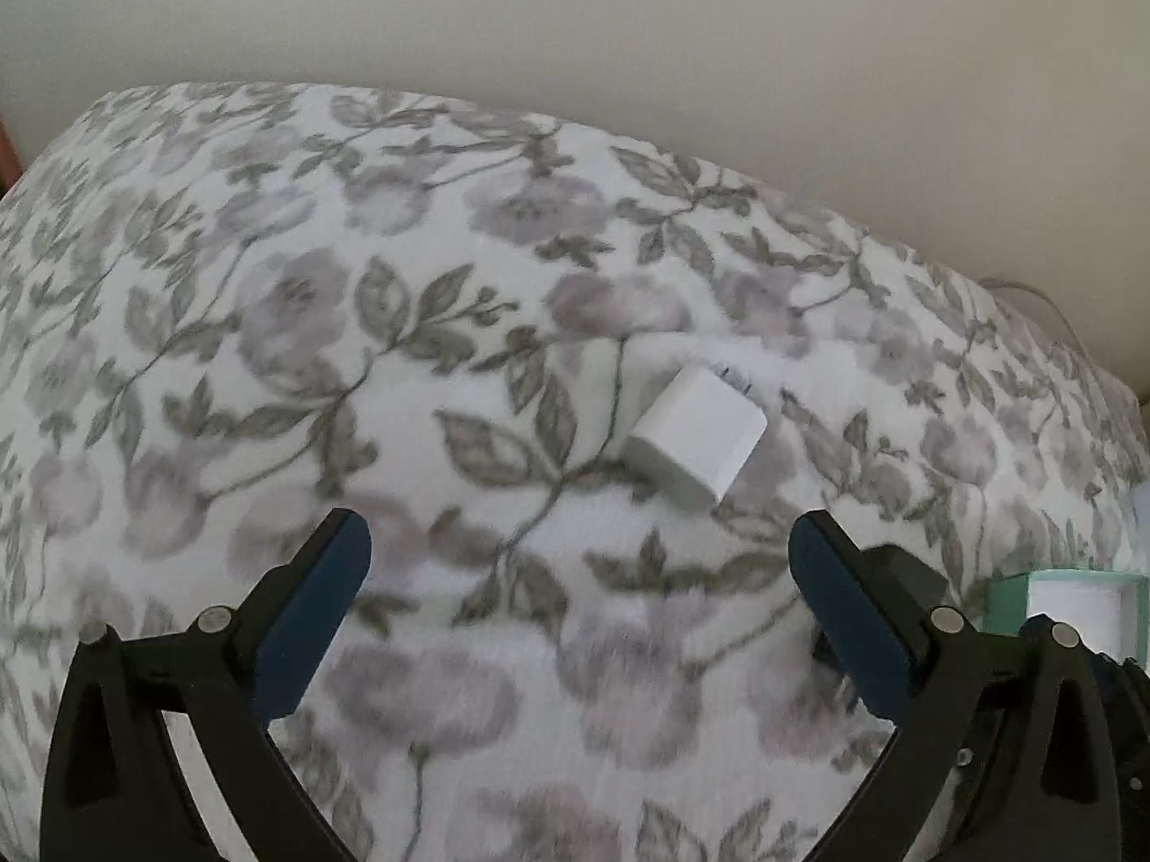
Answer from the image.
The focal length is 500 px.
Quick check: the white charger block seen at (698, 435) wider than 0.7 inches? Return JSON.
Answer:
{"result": true}
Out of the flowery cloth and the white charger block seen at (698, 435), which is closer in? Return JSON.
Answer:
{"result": "white charger block"}
